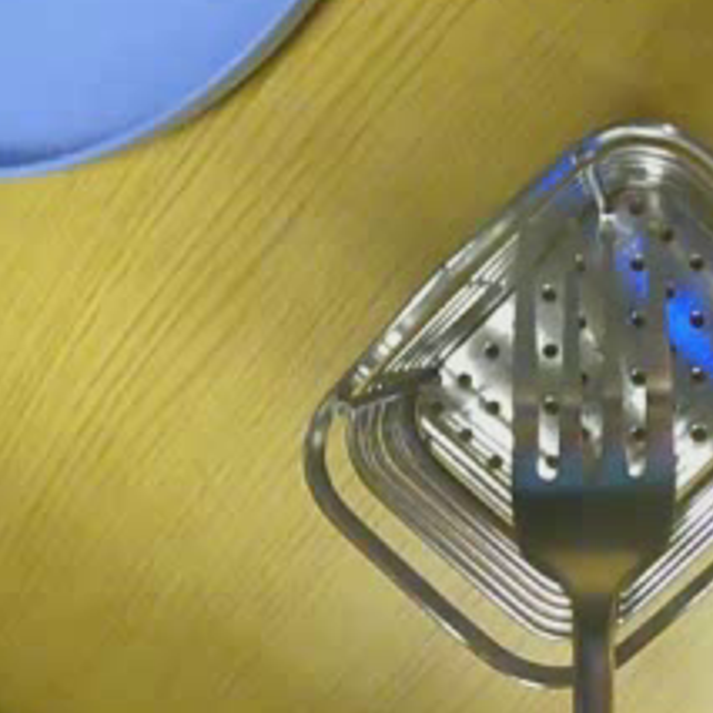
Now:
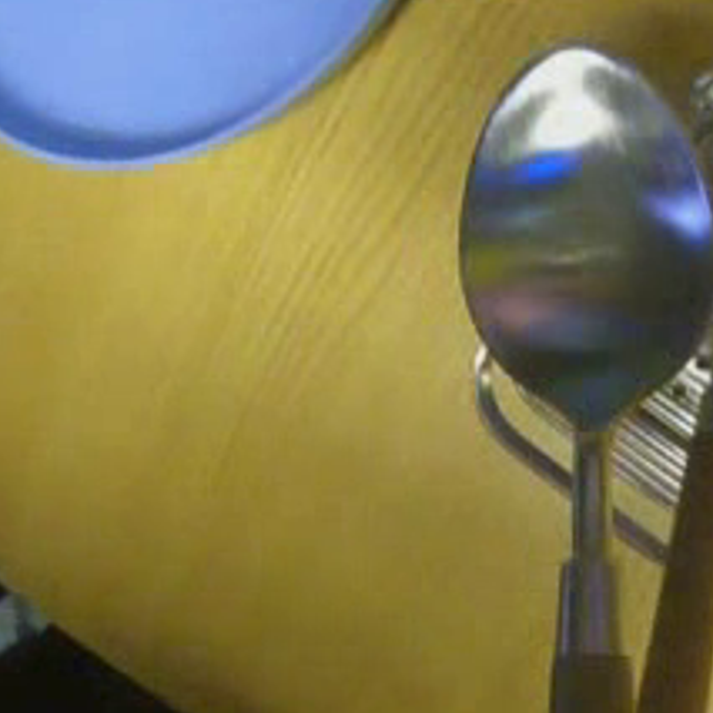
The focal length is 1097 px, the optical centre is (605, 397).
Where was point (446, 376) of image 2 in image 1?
[282, 437]
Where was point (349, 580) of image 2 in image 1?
[151, 653]
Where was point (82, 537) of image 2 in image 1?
out of view
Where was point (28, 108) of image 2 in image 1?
out of view
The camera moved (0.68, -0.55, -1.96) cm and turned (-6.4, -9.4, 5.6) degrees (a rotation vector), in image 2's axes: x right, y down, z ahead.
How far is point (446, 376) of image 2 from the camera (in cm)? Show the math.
Match in image 1: (282, 437)
Lens distortion: too large to triangulate
Estimated depth ≈ 32.1 cm
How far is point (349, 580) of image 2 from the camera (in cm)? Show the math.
Match in image 1: (151, 653)
Lens distortion: too large to triangulate
Estimated depth ≈ 34.2 cm
